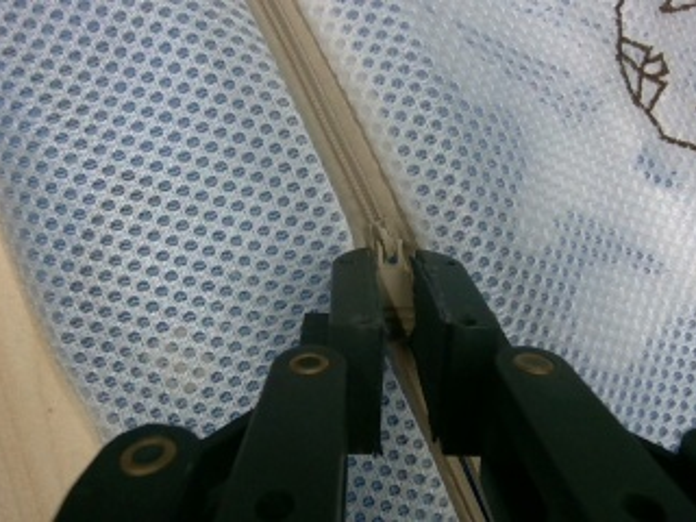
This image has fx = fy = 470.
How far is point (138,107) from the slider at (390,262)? About 0.061 m
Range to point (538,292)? About 0.117 m
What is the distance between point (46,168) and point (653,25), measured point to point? About 0.175 m
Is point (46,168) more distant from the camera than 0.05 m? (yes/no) Yes
